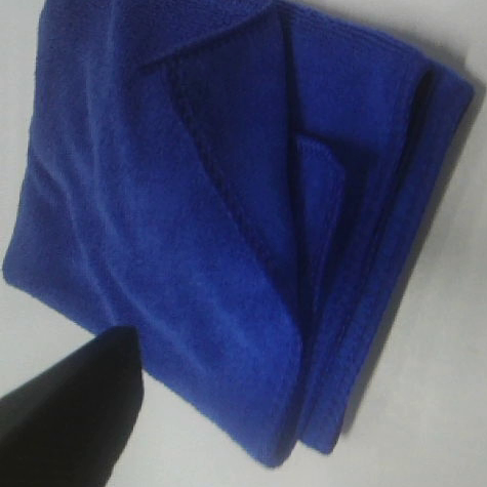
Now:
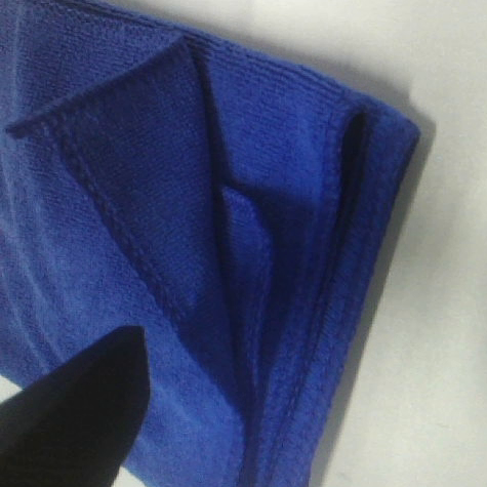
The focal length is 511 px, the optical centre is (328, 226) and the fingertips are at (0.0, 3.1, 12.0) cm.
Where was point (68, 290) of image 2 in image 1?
[143, 227]
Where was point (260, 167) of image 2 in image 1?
[332, 120]
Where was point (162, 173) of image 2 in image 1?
[249, 119]
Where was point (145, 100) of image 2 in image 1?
[241, 55]
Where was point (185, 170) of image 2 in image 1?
[268, 118]
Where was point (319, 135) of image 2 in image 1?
[392, 89]
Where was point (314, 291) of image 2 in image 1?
[371, 229]
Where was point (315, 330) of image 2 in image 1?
[368, 265]
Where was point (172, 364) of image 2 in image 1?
[240, 292]
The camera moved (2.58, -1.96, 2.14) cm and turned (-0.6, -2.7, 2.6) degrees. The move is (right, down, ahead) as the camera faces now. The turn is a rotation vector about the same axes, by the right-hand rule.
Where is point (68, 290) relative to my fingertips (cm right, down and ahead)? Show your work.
Same point in image 1: (143, 227)
Lens distortion: small
Without the rotation = (143, 227) rotated by (0.6, 2.7, -2.6) degrees = (170, 229)
Disparity in x = 170 - 68 = 102 px
Pixels from centre = 170 - 328 = -158 px
Depth = (focal length * move right - pixels from centre * move ahead) / disparity = (511 * 2.58 - (-158) * 2.14) / 102 = (1318.38 - (-338.12)) / 102 = 1656.5 / 102 = 16.2 cm
Right of the camera = (x - centre x) * depth / focal length = (68 - 328) * 16.2 / 511 = -8.2 cm
Down from the camera = (y - centre y) * depth / focal length = (290 - 226) * 16.2 / 511 = 2.0 cm
Offset = (right, down, depth) - fingertips = (-8.2, 2.0, 16.2) - (0.0, 3.1, 12.0) = (-8.2, -1.1, 4.2) cm
Between the fingers? no
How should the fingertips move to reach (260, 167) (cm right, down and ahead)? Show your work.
Same point in image 1: (332, 120)
Lens distortion: small
Without the rotation = (332, 120) rotated by (0.6, 2.7, -2.6) degrees = (351, 114)
Disparity in x = 351 - 260 = 91 px
Pixels from centre = 351 - 328 = 23 px
Depth = (focal length * move right - pixels from centre * move ahead) / disparity = (511 * 2.58 - 23 * 2.14) / 91 = (1318.38 - 49.22) / 91 = 1269.16 / 91 = 13.9 cm
Right of the camera = (x - centre x) * depth / focal length = (260 - 328) * 13.9 / 511 = -1.8 cm
Down from the camera = (y - centre y) * depth / focal length = (167 - 226) * 13.9 / 511 = -1.6 cm
Offset = (right, down, depth) - fingertips = (-1.8, -1.6, 13.9) - (0.0, 3.1, 12.0) = (-1.8, -4.7, 1.9) cm
Between the fingers? no
